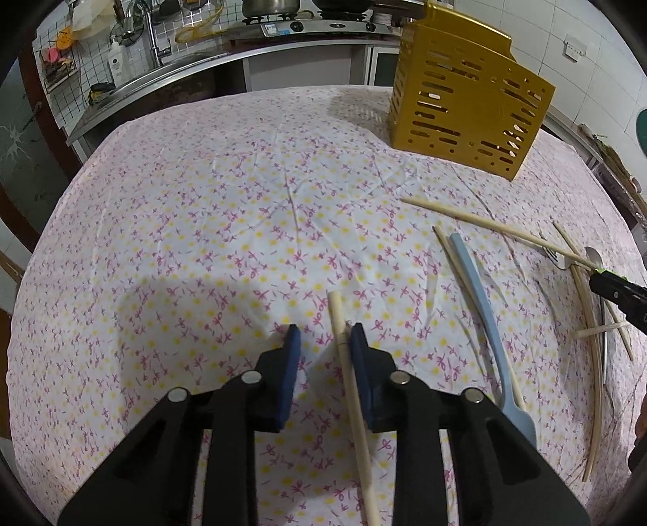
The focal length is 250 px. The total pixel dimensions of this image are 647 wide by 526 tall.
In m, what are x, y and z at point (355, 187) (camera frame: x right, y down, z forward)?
(0.024, -0.060, 0.184)

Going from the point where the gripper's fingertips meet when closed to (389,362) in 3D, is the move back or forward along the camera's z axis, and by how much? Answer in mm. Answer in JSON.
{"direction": "back", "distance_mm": 43}

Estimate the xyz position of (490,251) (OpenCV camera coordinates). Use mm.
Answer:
(127, -11, 160)

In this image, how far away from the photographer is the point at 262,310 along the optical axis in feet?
0.430

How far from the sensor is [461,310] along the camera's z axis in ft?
0.441

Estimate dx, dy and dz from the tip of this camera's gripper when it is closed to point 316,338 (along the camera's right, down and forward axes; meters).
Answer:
(-0.004, 0.003, -0.006)

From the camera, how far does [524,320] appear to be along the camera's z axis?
13.0 cm

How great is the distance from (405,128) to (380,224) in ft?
0.378

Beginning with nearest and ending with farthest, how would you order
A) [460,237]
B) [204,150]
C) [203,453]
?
[203,453] → [460,237] → [204,150]

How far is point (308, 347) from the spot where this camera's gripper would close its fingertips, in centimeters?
1.3

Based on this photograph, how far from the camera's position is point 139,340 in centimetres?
11.5

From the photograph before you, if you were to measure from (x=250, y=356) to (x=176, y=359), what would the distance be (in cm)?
4.5

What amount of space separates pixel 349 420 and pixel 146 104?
927 mm

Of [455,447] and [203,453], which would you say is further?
[203,453]

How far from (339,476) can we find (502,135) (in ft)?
0.986

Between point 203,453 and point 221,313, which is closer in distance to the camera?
point 203,453

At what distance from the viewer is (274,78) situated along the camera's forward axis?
74.5 cm

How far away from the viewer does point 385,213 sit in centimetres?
17.1

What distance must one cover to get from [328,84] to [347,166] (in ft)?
3.445

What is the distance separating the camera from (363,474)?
0.286 ft

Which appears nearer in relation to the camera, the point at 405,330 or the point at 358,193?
the point at 405,330

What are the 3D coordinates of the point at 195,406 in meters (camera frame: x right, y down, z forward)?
(-0.040, 0.044, 0.062)

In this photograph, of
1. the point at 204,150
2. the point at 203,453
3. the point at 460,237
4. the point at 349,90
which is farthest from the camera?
the point at 349,90

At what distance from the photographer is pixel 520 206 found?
19.0cm

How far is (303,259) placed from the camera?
149 millimetres

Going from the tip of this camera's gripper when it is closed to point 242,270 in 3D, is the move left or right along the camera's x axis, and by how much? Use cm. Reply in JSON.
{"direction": "left", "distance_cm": 4.8}

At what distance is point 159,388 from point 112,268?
0.334 feet
